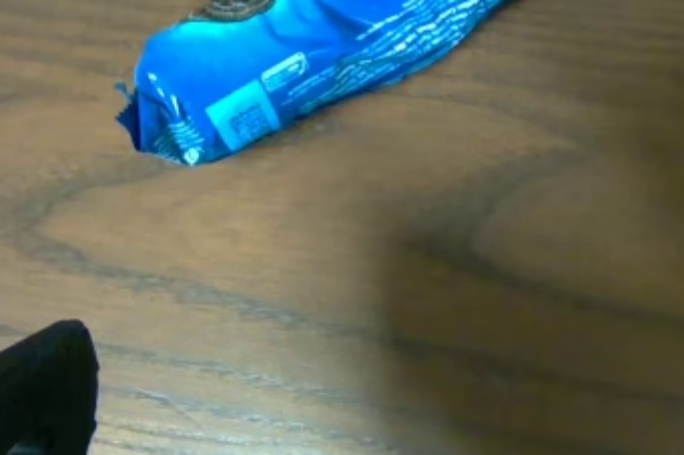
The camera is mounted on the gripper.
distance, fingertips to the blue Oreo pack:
4.8in
